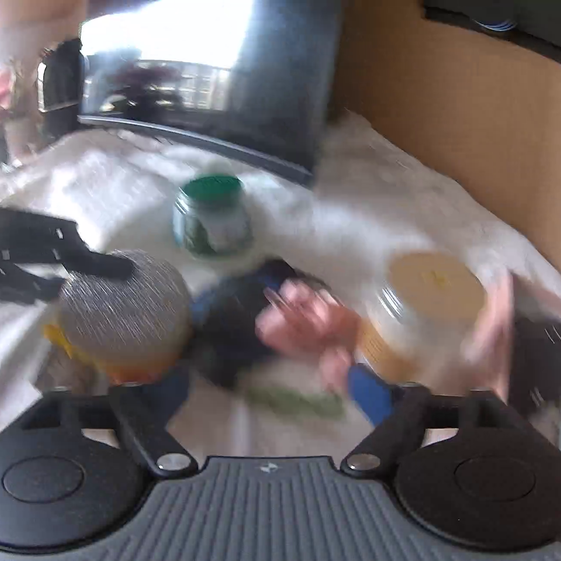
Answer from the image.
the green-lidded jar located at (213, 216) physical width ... 81 millimetres
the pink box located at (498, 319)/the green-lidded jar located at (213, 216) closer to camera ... The pink box
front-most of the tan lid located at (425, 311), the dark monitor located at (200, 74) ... The tan lid
